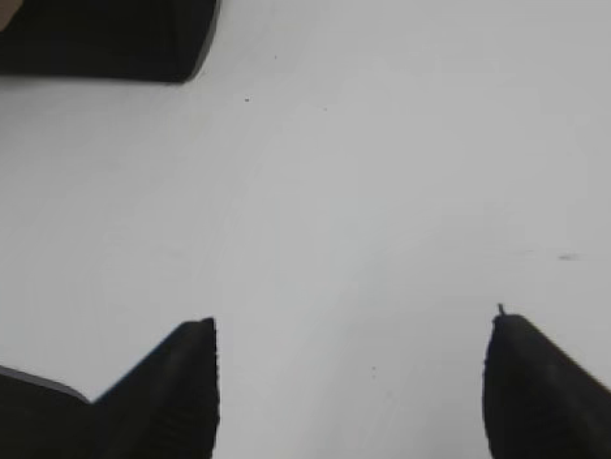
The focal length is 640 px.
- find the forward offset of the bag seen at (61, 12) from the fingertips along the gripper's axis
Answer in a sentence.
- Along where the gripper points, the separation between its tips and the bag seen at (61, 12) is 33.1 cm.
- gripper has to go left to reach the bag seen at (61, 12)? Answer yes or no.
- Yes.
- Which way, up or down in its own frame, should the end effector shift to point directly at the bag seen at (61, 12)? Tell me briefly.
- It's up.
